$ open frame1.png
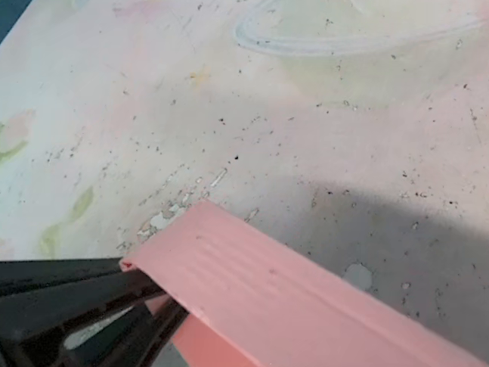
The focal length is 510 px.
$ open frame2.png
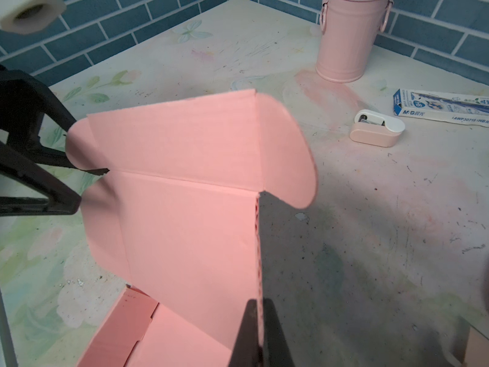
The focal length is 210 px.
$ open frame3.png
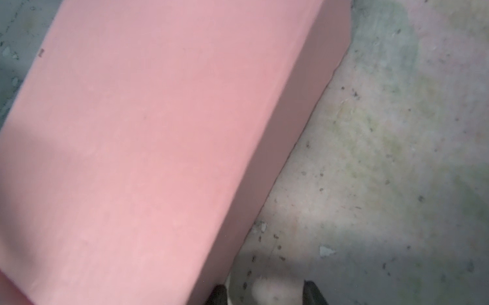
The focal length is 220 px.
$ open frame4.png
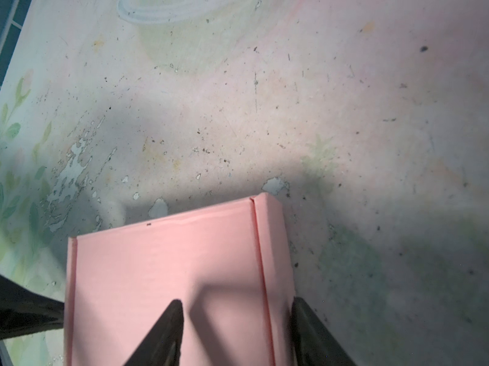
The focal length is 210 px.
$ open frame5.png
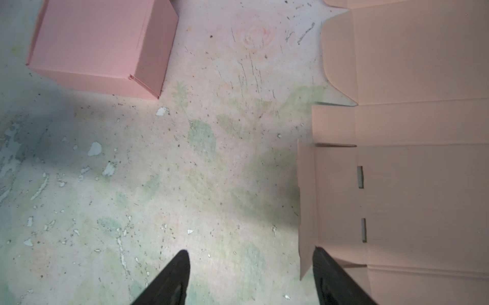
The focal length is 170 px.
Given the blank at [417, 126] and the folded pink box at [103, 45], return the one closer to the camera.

The blank.

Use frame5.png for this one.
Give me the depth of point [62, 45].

7.7 inches.

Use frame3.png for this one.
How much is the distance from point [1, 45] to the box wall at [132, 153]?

6.9 inches.

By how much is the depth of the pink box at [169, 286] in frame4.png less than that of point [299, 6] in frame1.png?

13.3 inches.

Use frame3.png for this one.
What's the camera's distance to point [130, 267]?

2.9 inches.

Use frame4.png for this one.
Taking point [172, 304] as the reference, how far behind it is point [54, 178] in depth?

6.5 inches.

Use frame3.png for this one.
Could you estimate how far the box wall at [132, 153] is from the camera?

3.3 inches.

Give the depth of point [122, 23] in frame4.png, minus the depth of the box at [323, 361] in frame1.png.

4.1 inches.

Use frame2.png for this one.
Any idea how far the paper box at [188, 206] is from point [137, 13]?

26.3 inches.

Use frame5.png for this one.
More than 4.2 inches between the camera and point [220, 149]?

Yep.

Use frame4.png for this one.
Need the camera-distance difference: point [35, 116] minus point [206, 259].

7.8 inches.

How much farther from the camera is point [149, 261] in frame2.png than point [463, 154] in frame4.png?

2.3 inches.

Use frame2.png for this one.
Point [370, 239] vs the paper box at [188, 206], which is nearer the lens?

The paper box at [188, 206].

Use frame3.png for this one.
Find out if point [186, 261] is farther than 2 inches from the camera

Yep.

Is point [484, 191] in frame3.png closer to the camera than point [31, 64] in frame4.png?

Yep.

